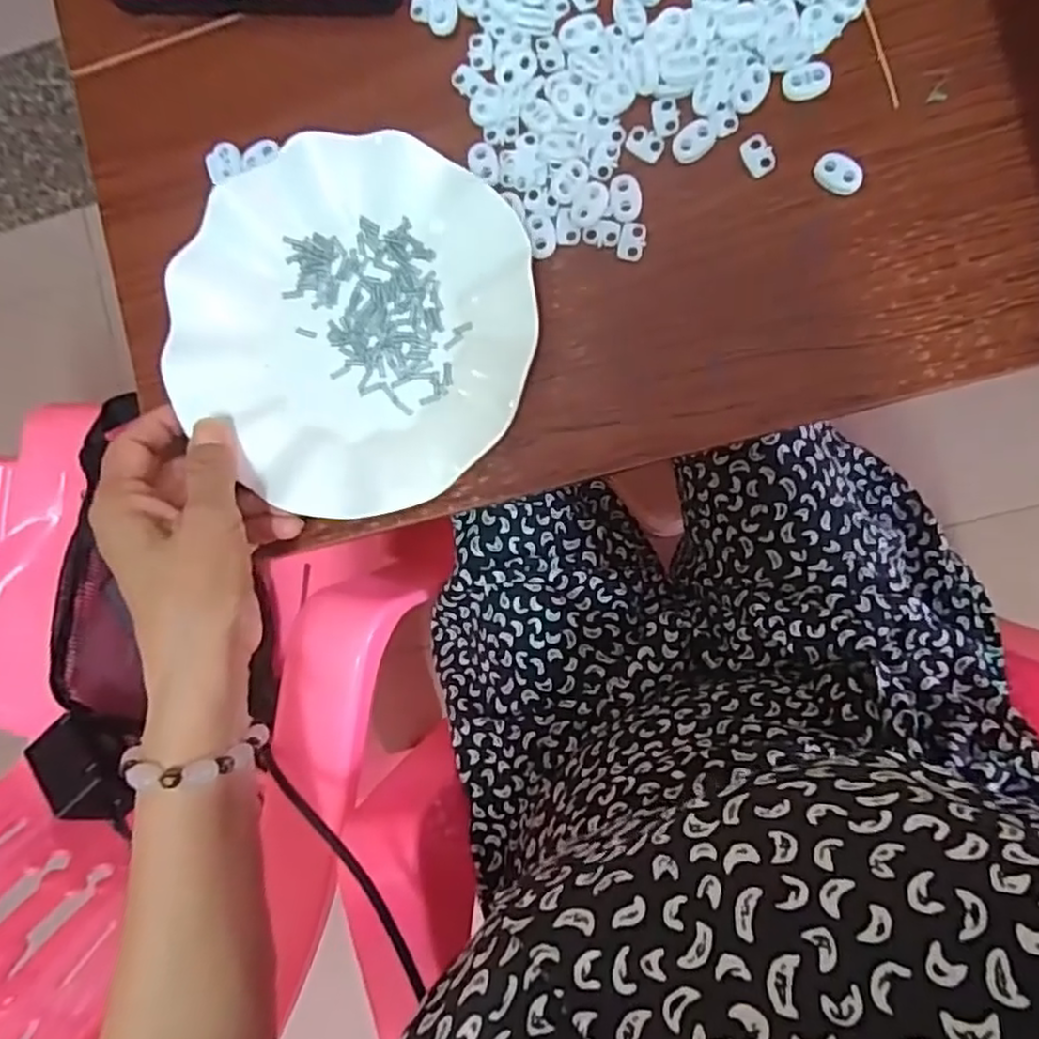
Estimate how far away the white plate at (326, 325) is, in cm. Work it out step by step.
Endpoints: (348, 134), (348, 521)
Actual size ≈ 19.5 cm
Size in the image = 521 - 134 = 387 px
Focal length ≈ 690 px
Depth = focal length × actual size / size in the image = 690 × 19.5 / 387 = 34.8 cm
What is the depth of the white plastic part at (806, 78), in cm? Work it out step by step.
Endpoints: (780, 82), (831, 82)
Actual size ≈ 2.5 cm
Size in the image = 831 - 780 = 51 px
Depth = focal length × actual size / size in the image = 690 × 2.5 / 51 = 33.8 cm
